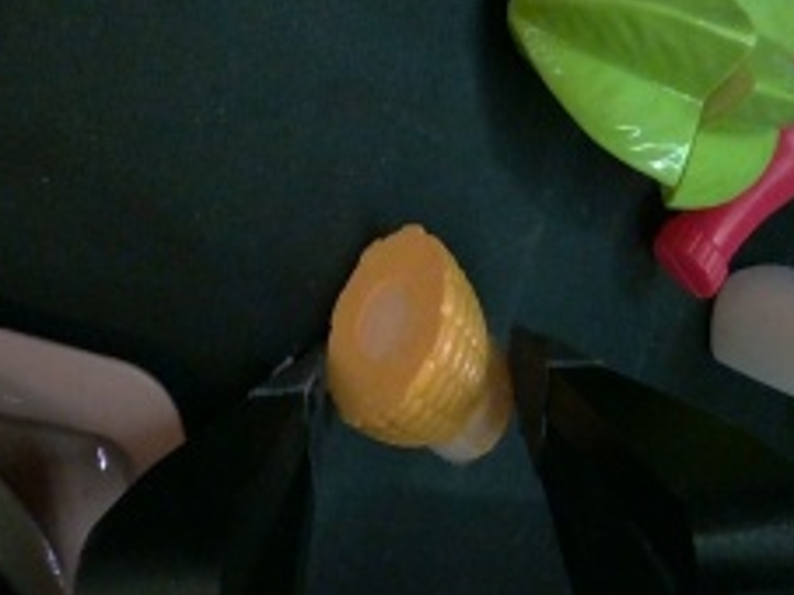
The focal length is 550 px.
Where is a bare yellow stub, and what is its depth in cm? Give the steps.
Location: (410, 362)
Endpoints: (329, 390), (483, 322)
Size in pixels = √((483 - 329)² + (390 - 322)²) = 168 px
Real size ≈ 3.9 cm
Distance from the camera = focal length × real size / size in pixels = 550 × 3.9 / 168 = 12.8 cm
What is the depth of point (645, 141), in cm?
13.2
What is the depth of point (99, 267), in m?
0.122
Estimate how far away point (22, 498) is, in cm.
12.5
